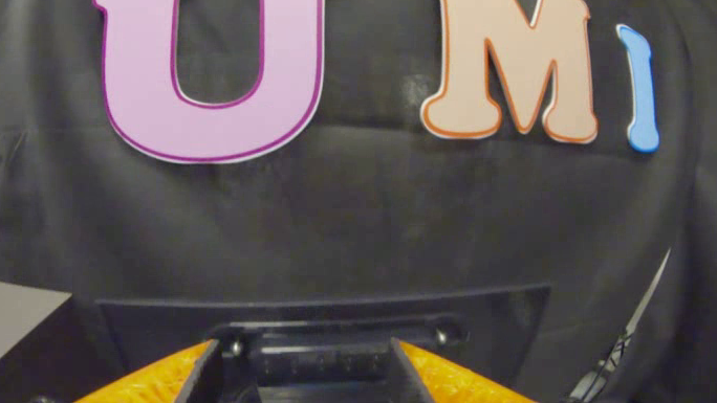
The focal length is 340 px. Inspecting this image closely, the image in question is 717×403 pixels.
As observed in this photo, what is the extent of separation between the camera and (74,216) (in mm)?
349

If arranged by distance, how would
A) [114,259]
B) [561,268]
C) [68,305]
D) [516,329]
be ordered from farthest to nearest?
1. [561,268]
2. [114,259]
3. [516,329]
4. [68,305]

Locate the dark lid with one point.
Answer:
(485, 319)

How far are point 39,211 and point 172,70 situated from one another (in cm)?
31.5

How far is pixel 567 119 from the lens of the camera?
1.305ft

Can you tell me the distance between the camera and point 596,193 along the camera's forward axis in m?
0.456

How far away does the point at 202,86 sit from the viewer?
325 mm

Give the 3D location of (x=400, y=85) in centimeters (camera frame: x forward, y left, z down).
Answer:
(34.4, -4.8, -14.1)

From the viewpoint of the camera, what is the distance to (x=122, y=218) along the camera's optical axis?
0.361m

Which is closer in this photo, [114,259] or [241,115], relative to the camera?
[241,115]

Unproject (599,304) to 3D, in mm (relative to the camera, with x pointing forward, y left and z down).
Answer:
(546, -505, 230)

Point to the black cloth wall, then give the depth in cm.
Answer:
(328,221), 38.9 cm

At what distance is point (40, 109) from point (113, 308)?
14.43 inches

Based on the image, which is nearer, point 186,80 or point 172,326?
point 172,326

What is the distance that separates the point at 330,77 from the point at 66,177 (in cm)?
37.2

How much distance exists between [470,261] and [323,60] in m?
0.334

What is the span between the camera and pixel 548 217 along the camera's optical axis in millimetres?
442

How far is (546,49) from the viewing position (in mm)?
354

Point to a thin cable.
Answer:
(621, 344)

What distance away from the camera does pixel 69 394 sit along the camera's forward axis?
135 millimetres
